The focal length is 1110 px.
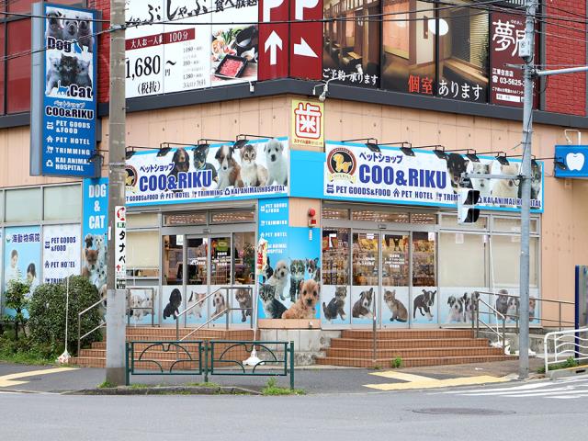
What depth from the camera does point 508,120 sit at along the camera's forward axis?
3155 cm

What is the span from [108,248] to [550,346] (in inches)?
516

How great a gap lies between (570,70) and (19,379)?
1400cm

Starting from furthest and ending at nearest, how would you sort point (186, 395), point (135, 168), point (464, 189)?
point (135, 168)
point (464, 189)
point (186, 395)

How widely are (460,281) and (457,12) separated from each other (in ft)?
24.2

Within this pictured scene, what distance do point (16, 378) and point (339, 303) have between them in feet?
26.6

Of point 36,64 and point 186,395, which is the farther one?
point 36,64

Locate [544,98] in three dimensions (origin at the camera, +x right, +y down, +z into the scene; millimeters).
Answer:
(7330, -3564, 32500)

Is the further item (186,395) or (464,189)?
(464,189)

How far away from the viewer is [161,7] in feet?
96.7

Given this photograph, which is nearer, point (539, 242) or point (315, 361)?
point (315, 361)

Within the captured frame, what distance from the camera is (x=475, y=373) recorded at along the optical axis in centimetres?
2553

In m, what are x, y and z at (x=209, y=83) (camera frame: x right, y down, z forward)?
(-2.17, -3.51, 28.38)

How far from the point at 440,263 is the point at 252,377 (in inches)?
338

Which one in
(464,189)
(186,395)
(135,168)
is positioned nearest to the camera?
(186,395)

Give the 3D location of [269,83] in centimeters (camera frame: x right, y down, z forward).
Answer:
(-59, -334, 2700)

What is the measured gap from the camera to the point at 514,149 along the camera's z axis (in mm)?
31531

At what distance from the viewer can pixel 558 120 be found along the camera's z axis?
32562 millimetres

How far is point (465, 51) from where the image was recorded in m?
30.5

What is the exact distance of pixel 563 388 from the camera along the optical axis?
2252 cm

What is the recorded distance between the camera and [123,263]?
21.7m

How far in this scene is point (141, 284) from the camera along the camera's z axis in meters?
30.3

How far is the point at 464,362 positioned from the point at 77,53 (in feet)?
43.2
